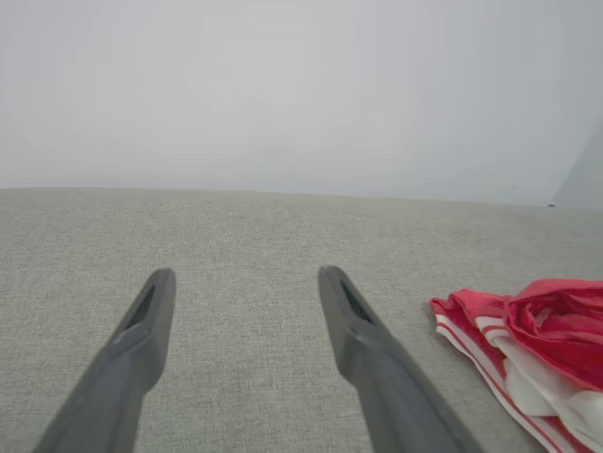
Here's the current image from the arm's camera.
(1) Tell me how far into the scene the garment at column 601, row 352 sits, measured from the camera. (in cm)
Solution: It's about 20cm away.
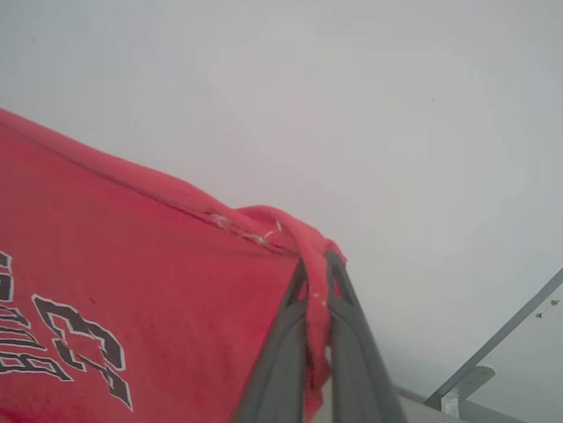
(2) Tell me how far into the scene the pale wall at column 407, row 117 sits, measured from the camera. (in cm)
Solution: It's about 34cm away.
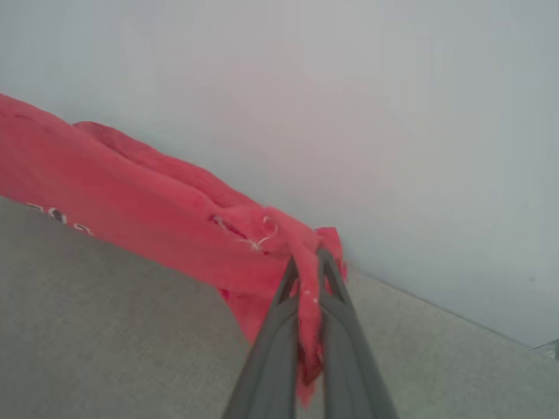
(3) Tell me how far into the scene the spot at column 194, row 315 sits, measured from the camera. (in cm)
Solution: It's about 25cm away.
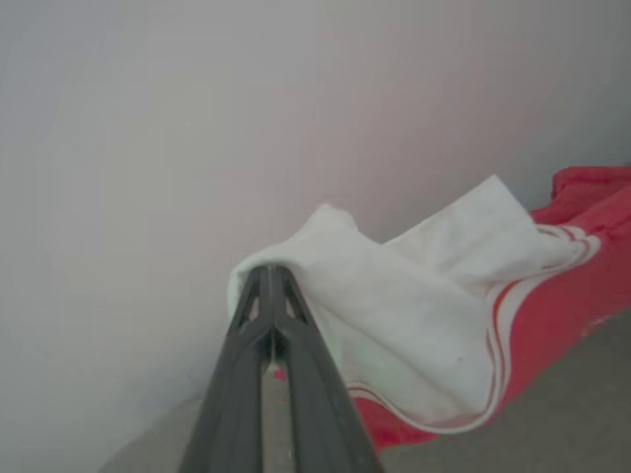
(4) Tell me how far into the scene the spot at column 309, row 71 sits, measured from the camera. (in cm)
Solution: It's about 29cm away.
